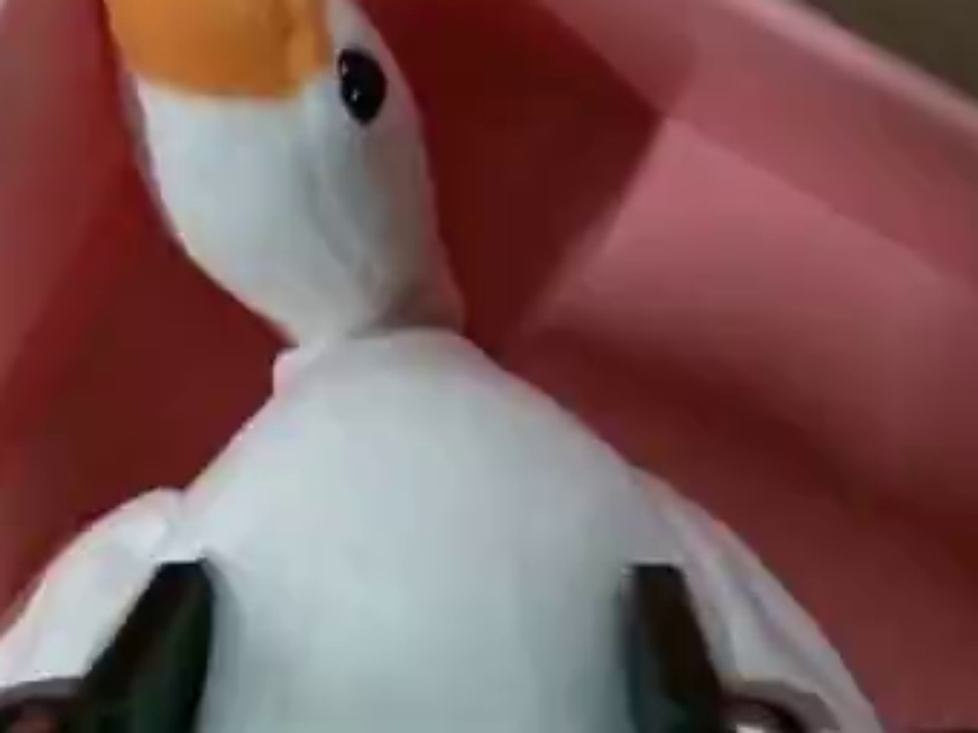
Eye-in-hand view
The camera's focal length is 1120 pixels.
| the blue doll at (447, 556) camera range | not visible |
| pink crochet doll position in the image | pink crochet doll not found |
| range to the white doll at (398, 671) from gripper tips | 1 inch |
